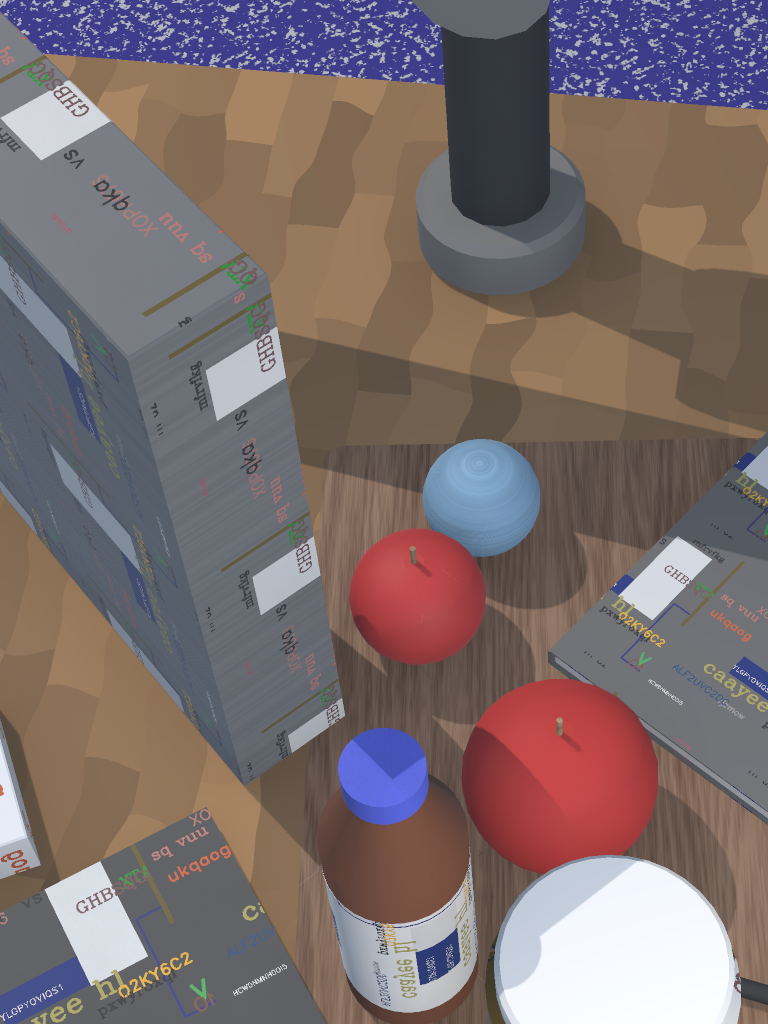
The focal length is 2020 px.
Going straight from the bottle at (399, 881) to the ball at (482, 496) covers 23.3 cm.
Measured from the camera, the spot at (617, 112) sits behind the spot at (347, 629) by 17.6 cm.
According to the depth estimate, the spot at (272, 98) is 111.3 cm from the camera.
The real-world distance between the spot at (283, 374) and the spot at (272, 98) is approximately 46.0 cm.
